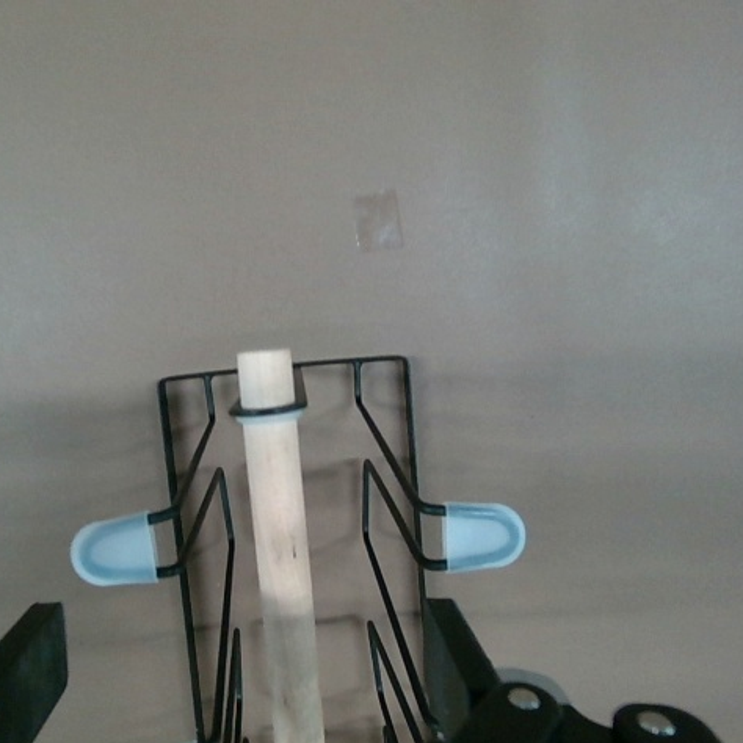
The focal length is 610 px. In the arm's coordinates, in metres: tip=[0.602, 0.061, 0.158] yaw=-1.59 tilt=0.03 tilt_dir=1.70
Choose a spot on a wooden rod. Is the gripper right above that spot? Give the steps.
Wooden rod: pixel (284, 550)
Where the gripper would land: (247, 612)
Offset right in the picture ≈ 0.011 m
Offset up in the picture ≈ 0.020 m
Picture right, in the arm's axes = (cos(yaw), sin(yaw)) = (cos(-1.59), sin(-1.59)) = (-0.019, -1.000)
Picture up, in the arm's axes = (-sin(yaw), cos(yaw)) = (1.000, -0.019)
Move = offset right × picture right + offset up × picture up = 0.011 × (-0.019, -1.000) + 0.020 × (1.000, -0.019) = (0.020, -0.011) m
Target = tip + move = (0.602, 0.061) + (0.020, -0.011) = (0.622, 0.050) m
Distance to move = √(0.020² + (-0.011)²) = 0.023 m
Lined up (within 0.02 m)? 0.023 ≥ 0.02, so no
